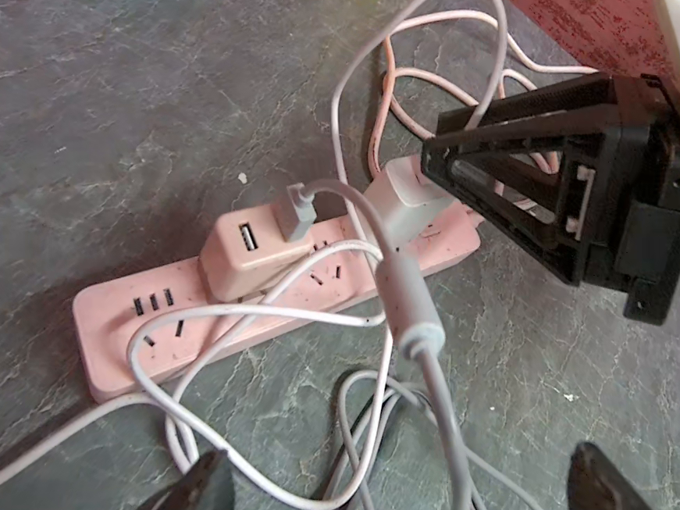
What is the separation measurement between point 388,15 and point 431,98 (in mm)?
103

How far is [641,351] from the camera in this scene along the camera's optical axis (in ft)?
1.26

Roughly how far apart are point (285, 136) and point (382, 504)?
0.22m

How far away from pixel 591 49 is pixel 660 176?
1.879ft

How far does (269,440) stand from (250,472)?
1.9cm

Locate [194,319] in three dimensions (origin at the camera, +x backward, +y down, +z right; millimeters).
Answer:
(-256, 25, -64)

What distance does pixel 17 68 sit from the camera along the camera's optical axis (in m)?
0.32

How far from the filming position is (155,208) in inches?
12.11

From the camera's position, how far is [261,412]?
0.904ft

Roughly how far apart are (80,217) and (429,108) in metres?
0.27

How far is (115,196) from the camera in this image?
0.30 meters

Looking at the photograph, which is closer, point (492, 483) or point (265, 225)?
point (265, 225)

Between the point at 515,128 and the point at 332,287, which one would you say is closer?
the point at 515,128

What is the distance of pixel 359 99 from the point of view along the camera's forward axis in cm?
41.1

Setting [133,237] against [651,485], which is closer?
[133,237]

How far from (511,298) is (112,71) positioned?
0.30 m

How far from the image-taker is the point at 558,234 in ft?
0.66

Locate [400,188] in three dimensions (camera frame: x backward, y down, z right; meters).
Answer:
(-0.257, -0.032, 0.031)

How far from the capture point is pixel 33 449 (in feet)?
0.77

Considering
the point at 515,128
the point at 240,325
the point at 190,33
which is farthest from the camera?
the point at 190,33

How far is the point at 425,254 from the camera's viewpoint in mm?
321

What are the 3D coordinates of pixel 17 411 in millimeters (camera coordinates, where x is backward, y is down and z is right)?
(-244, 57, -130)

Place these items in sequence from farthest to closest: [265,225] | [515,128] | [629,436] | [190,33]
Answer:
1. [190,33]
2. [629,436]
3. [265,225]
4. [515,128]
